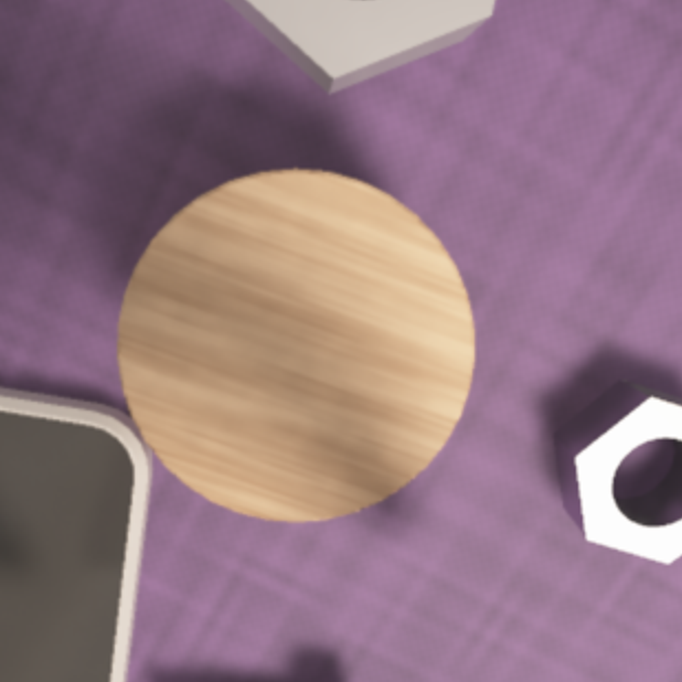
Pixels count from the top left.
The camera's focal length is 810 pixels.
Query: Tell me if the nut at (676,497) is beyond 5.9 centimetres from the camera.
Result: yes
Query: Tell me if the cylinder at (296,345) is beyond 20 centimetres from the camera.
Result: no
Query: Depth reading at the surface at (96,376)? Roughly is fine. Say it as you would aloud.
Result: fourteen centimetres
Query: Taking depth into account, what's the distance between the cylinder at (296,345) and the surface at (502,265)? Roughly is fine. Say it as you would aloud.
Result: five centimetres
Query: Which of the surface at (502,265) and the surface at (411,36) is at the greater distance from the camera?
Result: the surface at (502,265)
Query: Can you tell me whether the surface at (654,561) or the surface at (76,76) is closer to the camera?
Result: the surface at (76,76)
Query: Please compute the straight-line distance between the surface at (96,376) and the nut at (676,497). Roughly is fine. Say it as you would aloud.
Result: ten centimetres
